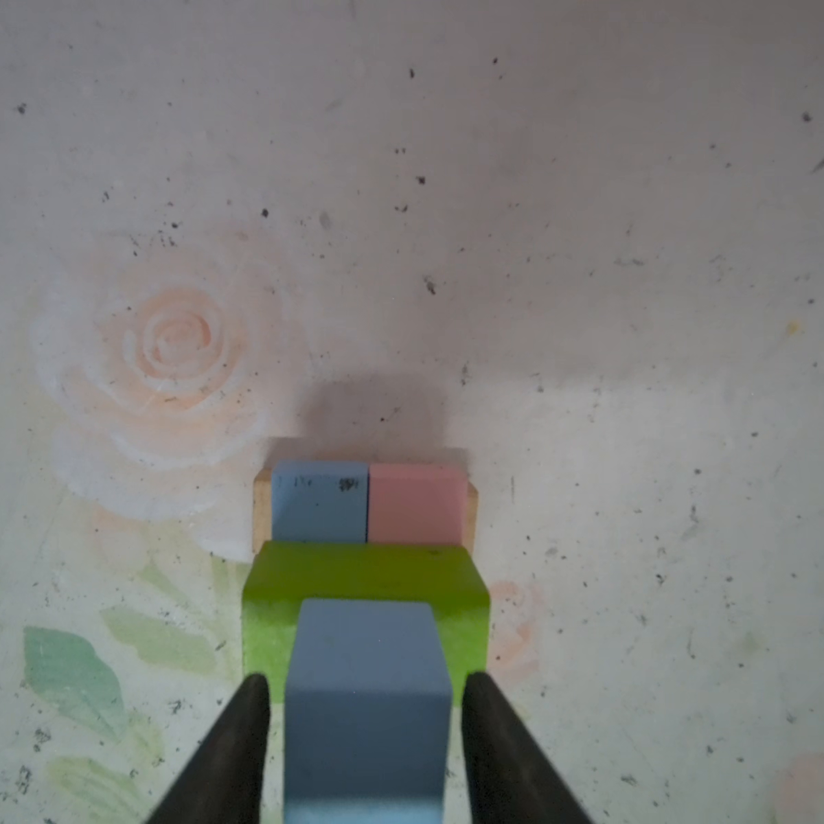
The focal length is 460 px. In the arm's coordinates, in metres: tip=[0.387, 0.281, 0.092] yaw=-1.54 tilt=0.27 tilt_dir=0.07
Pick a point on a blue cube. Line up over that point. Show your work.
Blue cube: pixel (366, 719)
Where the gripper would land: (360, 701)
Gap right in the image ≈ 0.001 m
Gap up in the image ≈ 0.006 m (measured parallel to the ground, though from here the point appears below the landing spot)
Image right, in the arm's axes = (cos(yaw), sin(yaw)) = (cos(-1.54), sin(-1.54)) = (0.031, -1.000)
Image up, in the arm's axes = (-sin(yaw), cos(yaw)) = (1.000, 0.031)
Move = gap right × image right + gap up × image up = 0.001 × (0.031, -1.000) + 0.006 × (1.000, 0.031) = (0.006, -0.001) m
New position = tip + move = (0.387, 0.281) + (0.006, -0.001) = (0.393, 0.280) m
Length of the move = √(0.006² + (-0.001)²) = 0.006 m
Lined up already (within 0.02 m)? 0.006 < 0.02, so yes
